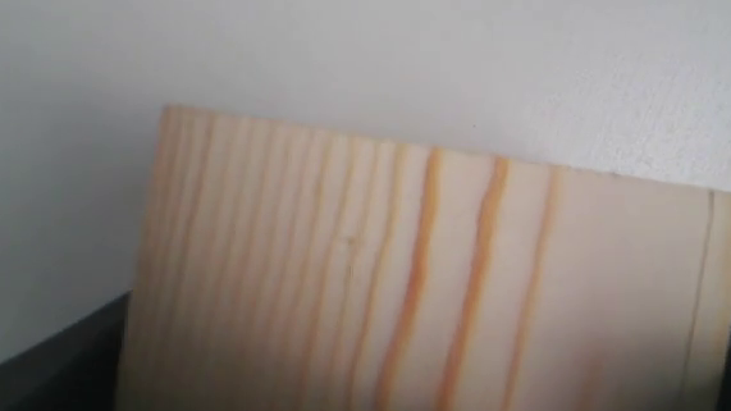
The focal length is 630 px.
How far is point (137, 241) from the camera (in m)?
0.163
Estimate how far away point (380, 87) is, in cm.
16.2
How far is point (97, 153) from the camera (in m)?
0.162
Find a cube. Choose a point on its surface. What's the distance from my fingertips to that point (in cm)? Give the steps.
Where the fingertips would meet: pixel (406, 356), depth ≈ 12.0 cm
Cube: pixel (426, 332), depth ≈ 8.0 cm
Ahead = object depth - fingertip depth = 8.0 - 12.0 = -4.0 cm
Right of the fingertips ≈ 0.2 cm
Down from the fingertips ≈ -1.4 cm
Straight-line distance = √(ahead² + right² + down²) = √((-4.0)² + 0.2² + (-1.4)²) = 4.2 cm
